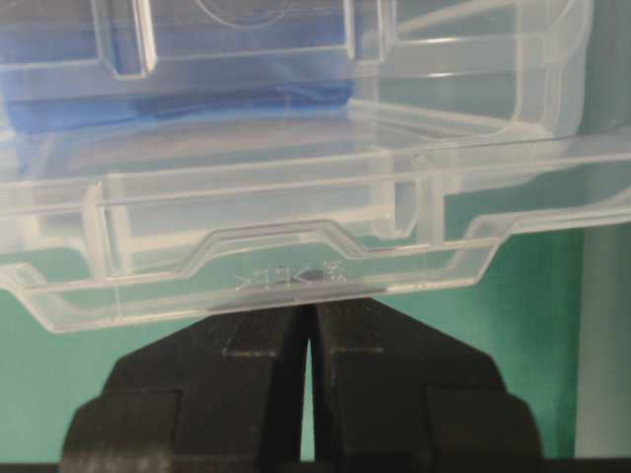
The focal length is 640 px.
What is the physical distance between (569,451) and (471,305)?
128mm

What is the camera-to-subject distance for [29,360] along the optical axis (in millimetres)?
321

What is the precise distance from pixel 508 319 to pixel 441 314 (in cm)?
4.6

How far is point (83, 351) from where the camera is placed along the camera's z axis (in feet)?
1.069

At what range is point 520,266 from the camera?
1.231 feet

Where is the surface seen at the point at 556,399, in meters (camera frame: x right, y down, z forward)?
(0.155, 0.098, 0.405)

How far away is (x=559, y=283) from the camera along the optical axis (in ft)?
1.264

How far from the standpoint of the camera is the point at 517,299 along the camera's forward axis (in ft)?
1.260

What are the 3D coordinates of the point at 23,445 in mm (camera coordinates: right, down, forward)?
(-148, 103, 328)

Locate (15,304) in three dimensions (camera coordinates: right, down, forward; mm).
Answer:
(-145, 29, 313)

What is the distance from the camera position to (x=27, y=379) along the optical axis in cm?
32.2

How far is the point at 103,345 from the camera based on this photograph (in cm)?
32.5

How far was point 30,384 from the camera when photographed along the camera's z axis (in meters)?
0.323

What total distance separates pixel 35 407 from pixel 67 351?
0.034 metres

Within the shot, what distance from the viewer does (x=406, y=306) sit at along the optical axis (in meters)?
0.365

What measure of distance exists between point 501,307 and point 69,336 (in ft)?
0.798
